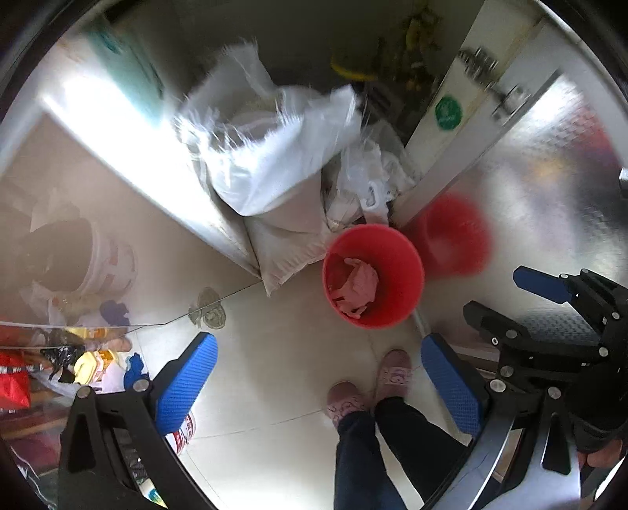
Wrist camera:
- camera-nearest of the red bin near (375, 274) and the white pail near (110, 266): white pail
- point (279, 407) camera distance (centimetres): 62.9
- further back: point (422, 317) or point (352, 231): point (422, 317)
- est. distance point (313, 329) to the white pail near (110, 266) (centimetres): 55.9
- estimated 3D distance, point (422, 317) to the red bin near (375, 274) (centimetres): 18.5
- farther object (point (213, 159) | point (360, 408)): point (360, 408)
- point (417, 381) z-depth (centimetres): 65.0
